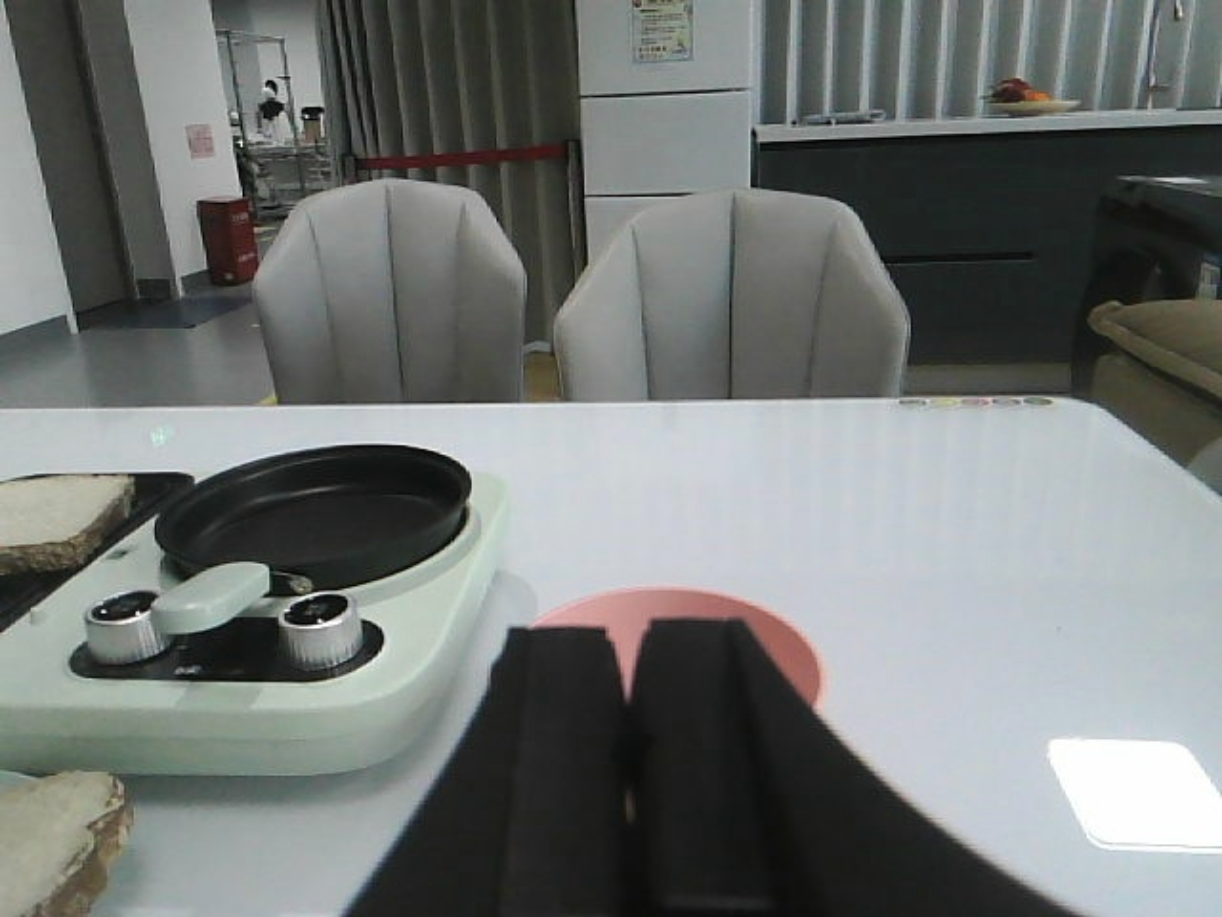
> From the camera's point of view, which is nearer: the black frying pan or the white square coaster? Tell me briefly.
It looks like the white square coaster is nearer.
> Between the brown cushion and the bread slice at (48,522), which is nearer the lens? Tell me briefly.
Pretty sure it's the bread slice.
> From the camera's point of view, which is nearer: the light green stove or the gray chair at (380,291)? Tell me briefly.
Looks like the light green stove.
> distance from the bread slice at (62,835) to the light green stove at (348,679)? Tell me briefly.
Estimated: 10.7 centimeters.
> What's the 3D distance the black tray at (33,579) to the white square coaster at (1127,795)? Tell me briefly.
Just about 51.3 centimeters.
